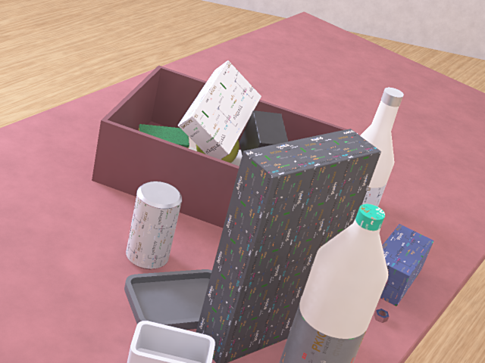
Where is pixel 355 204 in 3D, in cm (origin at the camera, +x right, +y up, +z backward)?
(15.1, -3.1, -110.8)

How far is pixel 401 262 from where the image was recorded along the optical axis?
1309 millimetres

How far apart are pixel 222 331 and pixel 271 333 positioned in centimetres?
9.1

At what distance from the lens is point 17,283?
1172 millimetres

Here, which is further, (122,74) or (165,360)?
(122,74)

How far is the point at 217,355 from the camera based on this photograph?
112.0 cm

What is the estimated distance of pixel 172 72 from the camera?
1569 millimetres

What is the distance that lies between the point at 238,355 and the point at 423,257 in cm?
39.0

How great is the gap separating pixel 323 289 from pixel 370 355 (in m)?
0.29

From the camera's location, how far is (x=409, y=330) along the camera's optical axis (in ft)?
4.19

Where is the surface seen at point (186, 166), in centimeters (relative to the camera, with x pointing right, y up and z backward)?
(-9.1, 2.4, -135.5)

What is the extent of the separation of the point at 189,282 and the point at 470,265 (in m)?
0.53

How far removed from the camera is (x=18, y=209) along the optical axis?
4.307 feet

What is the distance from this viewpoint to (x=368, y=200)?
4.350 ft

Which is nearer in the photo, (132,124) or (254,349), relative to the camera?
(254,349)

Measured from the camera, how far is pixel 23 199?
1337 millimetres

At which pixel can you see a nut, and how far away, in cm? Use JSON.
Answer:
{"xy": [381, 315], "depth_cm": 127.6}
